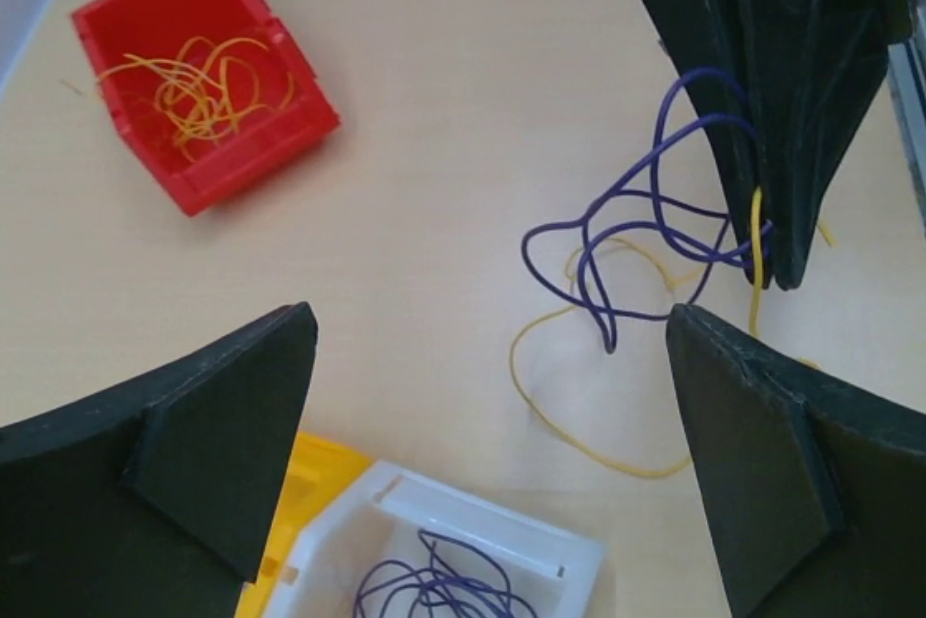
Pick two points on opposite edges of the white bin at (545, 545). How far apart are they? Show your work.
Physical size ≈ 13.4 cm
Edge pixels: (292, 548), (602, 548)
Size in pixels = 602 - 292 = 310 px
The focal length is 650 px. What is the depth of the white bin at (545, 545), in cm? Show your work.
Distance from the camera = focal length · physical size / size in pixels = 650 · 13.4 / 310 = 28.1 cm
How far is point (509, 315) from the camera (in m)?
0.39
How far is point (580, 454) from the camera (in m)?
0.34
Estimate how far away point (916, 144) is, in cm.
39.1
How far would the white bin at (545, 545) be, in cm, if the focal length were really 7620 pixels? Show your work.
Distance from the camera = focal length · physical size / size in pixels = 7620 · 13.4 / 310 = 329.4 cm
